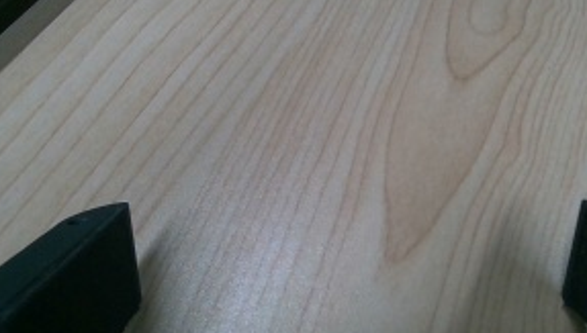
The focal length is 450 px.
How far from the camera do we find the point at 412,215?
0.130 meters

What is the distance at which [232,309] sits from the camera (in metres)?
0.116

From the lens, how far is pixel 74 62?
6.32 inches

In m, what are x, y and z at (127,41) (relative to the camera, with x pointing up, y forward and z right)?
(0.045, 0.165, -0.060)

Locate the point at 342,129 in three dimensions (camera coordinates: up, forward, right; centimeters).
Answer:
(1.2, 14.5, 1.6)

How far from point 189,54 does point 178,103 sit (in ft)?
0.072

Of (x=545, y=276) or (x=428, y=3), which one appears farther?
(x=428, y=3)

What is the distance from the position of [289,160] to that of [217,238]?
0.108 feet

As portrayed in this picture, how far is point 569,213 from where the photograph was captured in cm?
12.9

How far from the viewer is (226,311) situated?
0.116 meters

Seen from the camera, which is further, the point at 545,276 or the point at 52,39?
the point at 52,39

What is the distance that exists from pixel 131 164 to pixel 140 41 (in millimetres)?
52

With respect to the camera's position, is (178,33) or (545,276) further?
(178,33)

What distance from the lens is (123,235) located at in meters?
0.084

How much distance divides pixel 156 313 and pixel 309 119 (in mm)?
76

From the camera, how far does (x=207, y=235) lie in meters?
0.127

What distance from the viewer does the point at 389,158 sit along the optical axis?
140 millimetres

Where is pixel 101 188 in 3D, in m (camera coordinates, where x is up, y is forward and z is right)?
(-0.007, 0.132, -0.057)

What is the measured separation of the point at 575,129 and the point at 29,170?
17.5 centimetres

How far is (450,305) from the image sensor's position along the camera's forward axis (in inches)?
4.59

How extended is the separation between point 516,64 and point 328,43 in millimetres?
68
